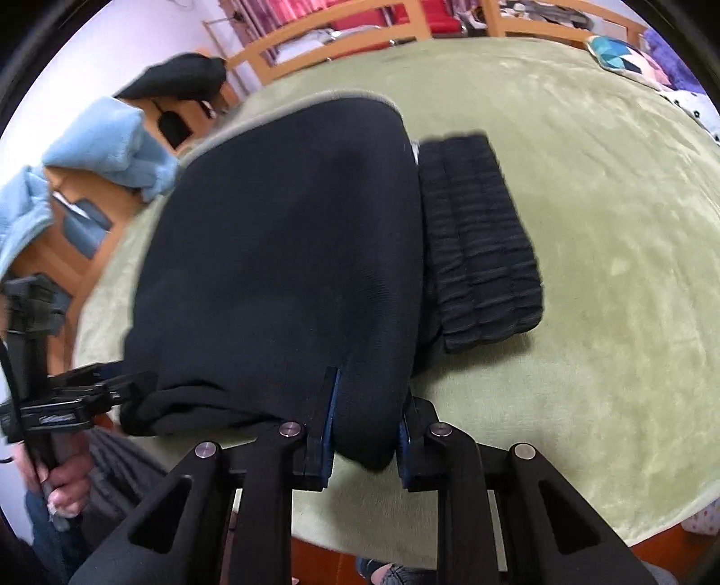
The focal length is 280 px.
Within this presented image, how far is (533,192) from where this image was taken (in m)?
0.190

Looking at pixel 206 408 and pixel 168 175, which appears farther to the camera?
pixel 168 175

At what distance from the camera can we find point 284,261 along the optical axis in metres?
0.161

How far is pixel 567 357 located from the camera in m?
0.126

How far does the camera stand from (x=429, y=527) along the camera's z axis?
0.108 metres

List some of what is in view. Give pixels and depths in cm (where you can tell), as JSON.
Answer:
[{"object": "green plush blanket", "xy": [585, 216], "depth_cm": 16.3}, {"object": "ribbed dark folded garment", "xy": [481, 234]}, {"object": "wooden rail", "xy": [341, 27]}, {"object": "patterned cushion", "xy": [617, 54]}]

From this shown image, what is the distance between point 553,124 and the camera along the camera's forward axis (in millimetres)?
236

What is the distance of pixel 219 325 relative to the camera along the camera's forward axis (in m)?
0.172

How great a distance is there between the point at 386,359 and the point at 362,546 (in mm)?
117

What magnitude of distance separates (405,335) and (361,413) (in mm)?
34

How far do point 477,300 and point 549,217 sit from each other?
12.6 centimetres

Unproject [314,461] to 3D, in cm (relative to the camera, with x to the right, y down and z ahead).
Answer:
(-1.4, 4.4, 6.9)

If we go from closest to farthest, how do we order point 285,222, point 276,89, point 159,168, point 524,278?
point 524,278
point 285,222
point 159,168
point 276,89

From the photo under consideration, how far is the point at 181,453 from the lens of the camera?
18.1cm

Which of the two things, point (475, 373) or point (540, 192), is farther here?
point (540, 192)

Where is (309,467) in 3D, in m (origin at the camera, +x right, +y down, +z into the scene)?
(-0.016, 0.045, 0.067)

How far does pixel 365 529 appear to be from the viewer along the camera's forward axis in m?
0.118
